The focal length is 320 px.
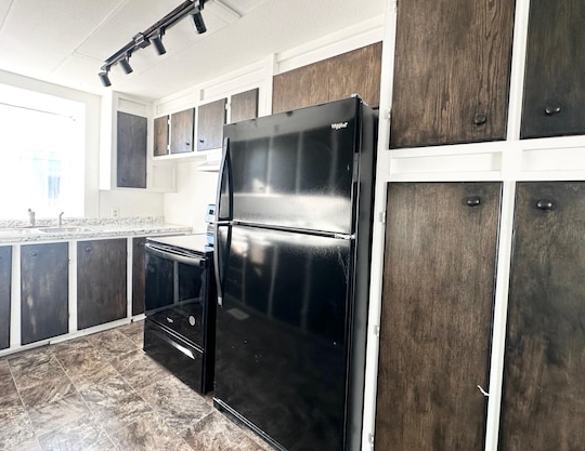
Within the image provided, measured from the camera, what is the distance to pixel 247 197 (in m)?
1.74

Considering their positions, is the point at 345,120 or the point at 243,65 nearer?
the point at 345,120

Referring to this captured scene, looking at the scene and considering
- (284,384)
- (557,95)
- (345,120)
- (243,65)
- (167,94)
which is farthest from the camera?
(167,94)

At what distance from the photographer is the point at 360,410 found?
152cm

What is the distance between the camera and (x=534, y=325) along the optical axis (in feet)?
3.55

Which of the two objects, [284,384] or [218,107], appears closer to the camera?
[284,384]

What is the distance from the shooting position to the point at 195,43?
2235mm

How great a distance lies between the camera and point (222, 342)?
191cm

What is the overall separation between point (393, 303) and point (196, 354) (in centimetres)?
145

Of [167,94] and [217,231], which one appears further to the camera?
[167,94]

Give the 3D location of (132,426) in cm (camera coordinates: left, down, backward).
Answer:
(94, 118, -183)

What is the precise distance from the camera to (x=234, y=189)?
5.93 ft

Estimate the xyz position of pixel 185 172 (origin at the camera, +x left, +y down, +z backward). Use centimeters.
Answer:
(129, -64, -381)

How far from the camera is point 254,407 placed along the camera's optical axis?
1765 millimetres

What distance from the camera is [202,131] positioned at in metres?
2.95

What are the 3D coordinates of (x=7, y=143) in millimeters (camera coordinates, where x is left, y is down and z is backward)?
(2864, -825, -3162)

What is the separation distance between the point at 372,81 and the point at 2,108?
3.60 metres

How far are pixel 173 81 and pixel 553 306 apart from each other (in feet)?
10.5

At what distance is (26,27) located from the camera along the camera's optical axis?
2.09m

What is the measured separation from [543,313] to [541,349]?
13 cm

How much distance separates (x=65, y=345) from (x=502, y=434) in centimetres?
326

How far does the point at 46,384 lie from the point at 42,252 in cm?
111

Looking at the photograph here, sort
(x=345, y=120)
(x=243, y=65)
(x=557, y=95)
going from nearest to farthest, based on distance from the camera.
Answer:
(x=557, y=95) → (x=345, y=120) → (x=243, y=65)
